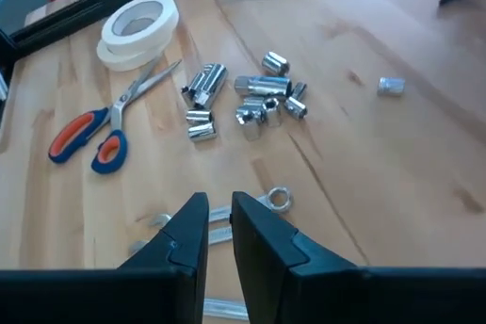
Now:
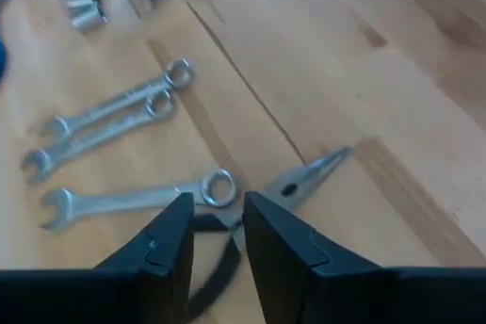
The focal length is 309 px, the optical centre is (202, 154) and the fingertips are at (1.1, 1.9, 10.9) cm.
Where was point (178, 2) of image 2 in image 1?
[281, 132]
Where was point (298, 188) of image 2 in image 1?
out of view
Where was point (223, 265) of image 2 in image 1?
out of view
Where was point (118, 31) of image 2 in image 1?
[226, 146]
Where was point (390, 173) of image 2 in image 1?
out of view
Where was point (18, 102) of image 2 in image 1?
[131, 192]
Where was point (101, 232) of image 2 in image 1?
out of view
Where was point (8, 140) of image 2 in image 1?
[118, 224]
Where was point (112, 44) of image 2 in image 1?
[220, 157]
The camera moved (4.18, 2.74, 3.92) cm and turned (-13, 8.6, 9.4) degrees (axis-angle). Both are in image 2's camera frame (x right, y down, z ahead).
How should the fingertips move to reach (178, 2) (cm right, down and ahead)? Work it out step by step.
Same point in image 1: (281, 132)
Lens distortion: small
Corrected for the turn = (281, 132) rotated by (13, -8.6, -9.4) degrees = (225, 52)
Disparity in y = 52 - 2 = 50 px
Pixels from centre = 52 - 154 = -102 px
Depth = (focal length * move down - pixels from centre * move ahead) / disparity = (309 * 2.74 - (-102) * 3.92) / 50 = (846.66 - (-399.84)) / 50 = 1246.5 / 50 = 24.9 cm
Right of the camera = (x - centre x) * depth / focal length = (178 - 202) * 24.9 / 309 = -1.9 cm
Down from the camera = (y - centre y) * depth / focal length = (2 - 154) * 24.9 / 309 = -12.2 cm
From the fingertips = (right, down, depth) - fingertips = (-1.9, -12.2, 24.9) - (1.1, 1.9, 10.9) = (-3.0, -14.1, 14.0) cm
Between the fingers? no
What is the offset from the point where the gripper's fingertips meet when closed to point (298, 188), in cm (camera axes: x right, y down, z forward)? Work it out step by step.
Same point in image 1: out of view, so can't triangulate
Depth by eye: about 17.0 cm
Right of the camera = (x - centre x) * depth / focal length = (298 - 202) * 17.0 / 309 = 5.3 cm
Down from the camera = (y - centre y) * depth / focal length = (188 - 154) * 17.0 / 309 = 1.9 cm
From the fingertips = (right, down, depth) - fingertips = (5.3, 1.9, 17.0) - (1.1, 1.9, 10.9) = (4.2, 0.0, 6.1) cm
Between the fingers? no
